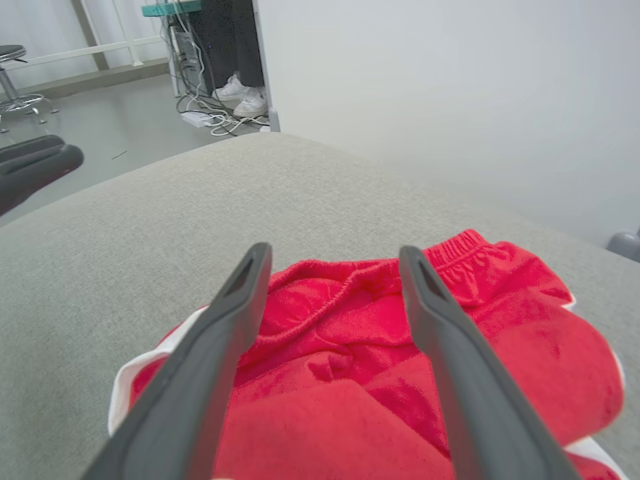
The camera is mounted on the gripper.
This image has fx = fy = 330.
How far into the scene is the surface at (152, 220), counting from the camera? I need it in metres. Tell me briefly. Answer: Estimated at 0.368 meters.
What's the distance from my viewpoint to the surface at (131, 117)? I need it in metres. Tell me briefly. Answer: 1.880 meters from the camera.
Give me the range from the camera to the surface at (301, 277). I need it in metres. Tell me briefly. Answer: Around 0.228 meters.
Calculate the distance from the surface at (301, 277) to the surface at (271, 347). I need it in metres. Tell me briefly. Answer: Best guess: 0.057 meters.
How distant is the surface at (535, 199) from the surface at (458, 22)? I need it in metres. Tell me briefly. Answer: Straight line: 0.346 meters.
